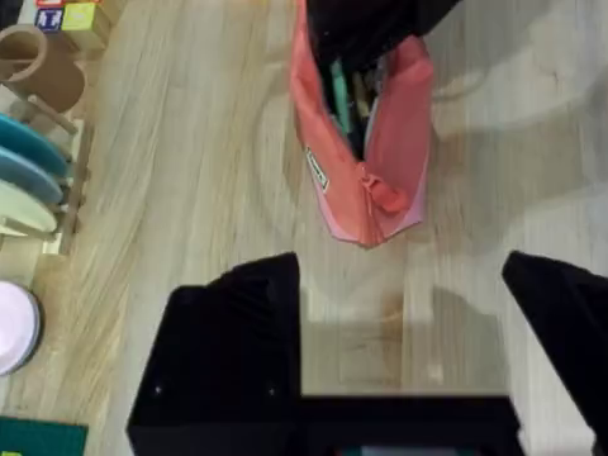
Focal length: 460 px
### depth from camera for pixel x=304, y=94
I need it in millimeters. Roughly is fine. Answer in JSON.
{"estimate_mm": 325}

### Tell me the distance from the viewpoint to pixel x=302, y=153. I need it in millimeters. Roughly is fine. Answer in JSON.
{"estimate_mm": 406}

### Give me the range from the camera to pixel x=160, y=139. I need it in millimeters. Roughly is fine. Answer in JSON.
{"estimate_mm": 425}

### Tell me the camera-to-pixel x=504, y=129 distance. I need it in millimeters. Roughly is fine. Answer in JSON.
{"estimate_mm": 392}

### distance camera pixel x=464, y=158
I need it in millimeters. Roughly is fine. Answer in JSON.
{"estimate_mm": 389}

